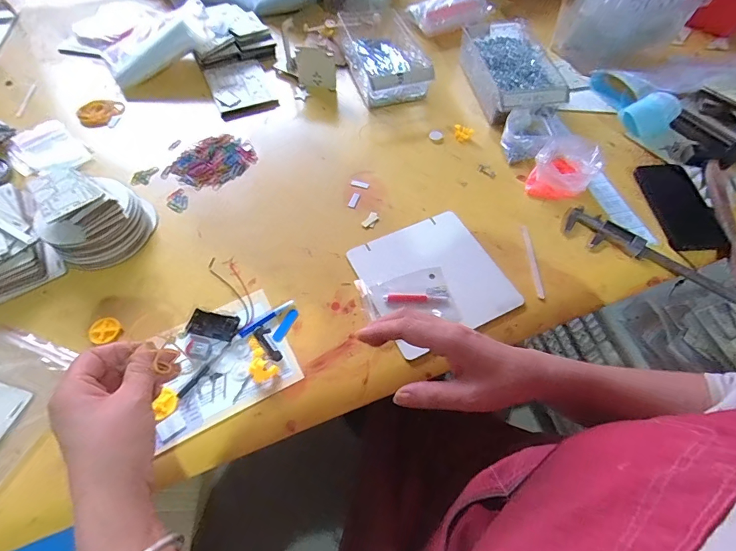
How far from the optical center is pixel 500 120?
0.696m

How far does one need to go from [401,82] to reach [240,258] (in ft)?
1.375

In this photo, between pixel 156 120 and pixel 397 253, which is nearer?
pixel 397 253

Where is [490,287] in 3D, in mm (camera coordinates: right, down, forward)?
(164, 16, 526)

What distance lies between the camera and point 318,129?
0.728 metres

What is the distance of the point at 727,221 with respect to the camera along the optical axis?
0.593 metres

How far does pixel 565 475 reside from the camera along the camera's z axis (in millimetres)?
294

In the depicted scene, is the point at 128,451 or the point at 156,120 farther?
the point at 156,120

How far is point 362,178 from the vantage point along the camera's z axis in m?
0.640

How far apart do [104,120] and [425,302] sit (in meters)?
0.675

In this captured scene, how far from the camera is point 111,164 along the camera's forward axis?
0.666 metres

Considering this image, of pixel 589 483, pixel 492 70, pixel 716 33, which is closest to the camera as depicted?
pixel 589 483

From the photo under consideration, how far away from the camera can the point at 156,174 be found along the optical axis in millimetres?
644

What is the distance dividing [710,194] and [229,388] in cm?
76.9

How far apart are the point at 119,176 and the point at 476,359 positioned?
648 mm

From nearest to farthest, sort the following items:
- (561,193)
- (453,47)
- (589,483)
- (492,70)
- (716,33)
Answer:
(589,483), (561,193), (492,70), (453,47), (716,33)

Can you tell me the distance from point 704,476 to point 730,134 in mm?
691

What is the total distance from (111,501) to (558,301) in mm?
509

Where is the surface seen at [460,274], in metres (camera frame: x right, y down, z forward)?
(0.126, -0.001, 0.535)

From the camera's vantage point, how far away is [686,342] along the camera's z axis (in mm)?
852

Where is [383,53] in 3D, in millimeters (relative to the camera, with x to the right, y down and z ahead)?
(32, -465, 820)

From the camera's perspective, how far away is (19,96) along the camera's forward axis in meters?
0.775

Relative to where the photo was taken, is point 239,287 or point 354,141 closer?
point 239,287
